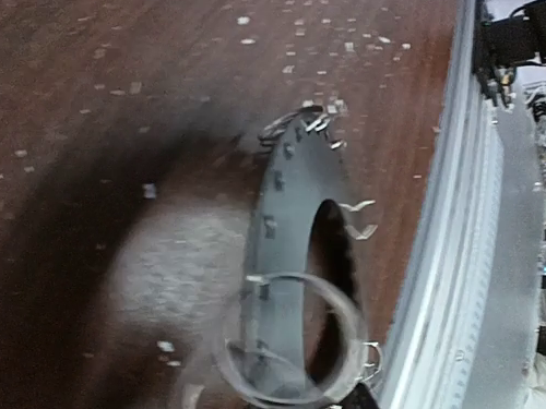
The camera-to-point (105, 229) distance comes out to 102 mm.
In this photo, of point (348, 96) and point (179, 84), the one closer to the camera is point (179, 84).
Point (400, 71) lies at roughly 230 mm from the camera.
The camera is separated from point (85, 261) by 97 mm.
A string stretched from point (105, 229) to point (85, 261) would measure 11 mm.
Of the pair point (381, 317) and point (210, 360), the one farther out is point (381, 317).
